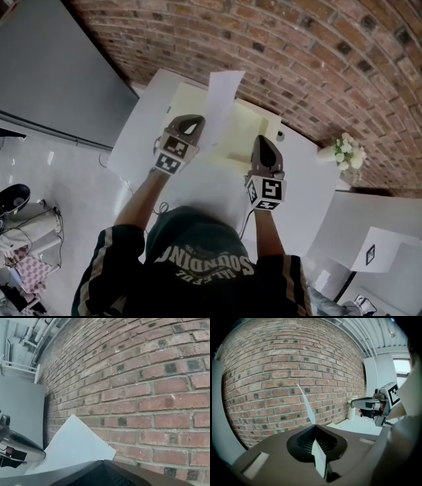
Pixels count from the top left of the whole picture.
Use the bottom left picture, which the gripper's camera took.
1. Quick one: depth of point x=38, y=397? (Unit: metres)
roughly 0.786 m
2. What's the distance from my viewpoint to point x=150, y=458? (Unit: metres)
roughly 0.266 m
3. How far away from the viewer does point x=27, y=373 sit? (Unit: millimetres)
roughly 1197 mm
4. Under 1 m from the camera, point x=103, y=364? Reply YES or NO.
YES
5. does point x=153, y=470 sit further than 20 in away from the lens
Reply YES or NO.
NO
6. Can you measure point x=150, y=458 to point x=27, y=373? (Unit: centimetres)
roughly 175.5 cm
